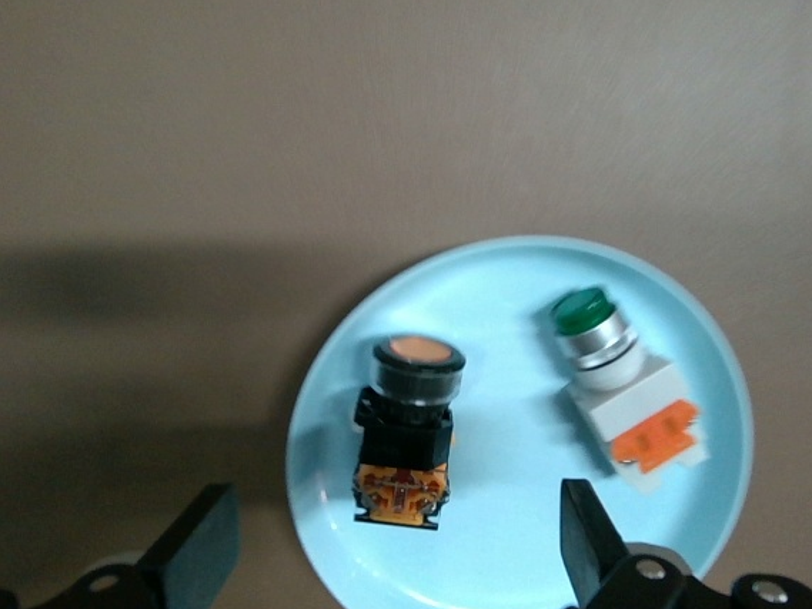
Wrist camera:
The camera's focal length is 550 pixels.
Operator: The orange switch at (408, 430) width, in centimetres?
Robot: 3.5 cm
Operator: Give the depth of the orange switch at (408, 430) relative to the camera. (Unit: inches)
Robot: 7.8 in
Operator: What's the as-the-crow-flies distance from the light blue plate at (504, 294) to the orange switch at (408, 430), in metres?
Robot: 0.064 m
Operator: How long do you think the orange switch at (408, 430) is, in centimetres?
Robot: 7.0 cm
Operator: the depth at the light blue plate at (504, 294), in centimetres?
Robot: 21.7 cm
